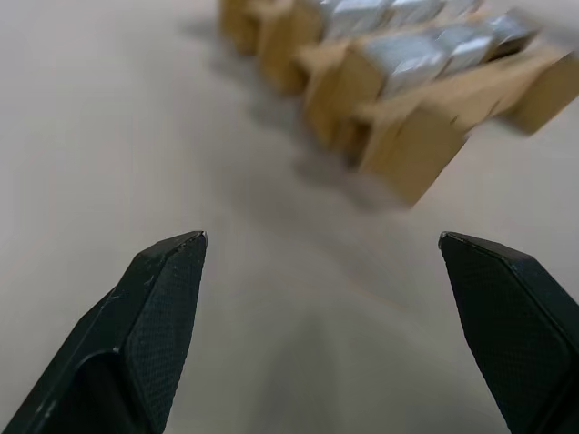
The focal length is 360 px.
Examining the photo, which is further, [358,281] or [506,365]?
[358,281]

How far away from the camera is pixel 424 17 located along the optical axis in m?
0.213

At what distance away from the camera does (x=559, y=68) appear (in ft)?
0.691

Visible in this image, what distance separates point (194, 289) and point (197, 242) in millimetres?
12

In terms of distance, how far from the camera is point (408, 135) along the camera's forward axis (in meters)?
0.157

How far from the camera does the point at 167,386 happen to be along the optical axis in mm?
72

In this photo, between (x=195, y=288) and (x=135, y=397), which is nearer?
(x=135, y=397)

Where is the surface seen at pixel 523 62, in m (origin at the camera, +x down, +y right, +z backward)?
(-0.092, 0.138, -0.210)

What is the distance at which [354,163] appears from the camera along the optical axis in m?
0.171

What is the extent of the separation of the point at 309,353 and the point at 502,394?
0.052 metres

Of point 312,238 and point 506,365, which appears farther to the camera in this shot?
point 312,238

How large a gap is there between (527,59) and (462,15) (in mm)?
48

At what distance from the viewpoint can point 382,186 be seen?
166 millimetres

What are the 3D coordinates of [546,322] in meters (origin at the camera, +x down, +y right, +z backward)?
(0.018, 0.044, -0.060)

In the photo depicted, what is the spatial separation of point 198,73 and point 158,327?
0.556ft

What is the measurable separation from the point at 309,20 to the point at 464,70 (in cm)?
8.9

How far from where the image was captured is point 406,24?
0.204m

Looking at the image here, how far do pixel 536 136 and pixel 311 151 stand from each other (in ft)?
0.477

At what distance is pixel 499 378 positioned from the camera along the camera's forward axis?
7.3 centimetres

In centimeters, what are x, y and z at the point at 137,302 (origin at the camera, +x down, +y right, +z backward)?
(1.5, -2.7, -6.3)

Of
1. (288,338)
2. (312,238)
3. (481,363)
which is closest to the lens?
(481,363)

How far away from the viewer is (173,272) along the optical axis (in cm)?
7.6

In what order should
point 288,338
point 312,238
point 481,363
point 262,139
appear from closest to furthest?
1. point 481,363
2. point 288,338
3. point 312,238
4. point 262,139
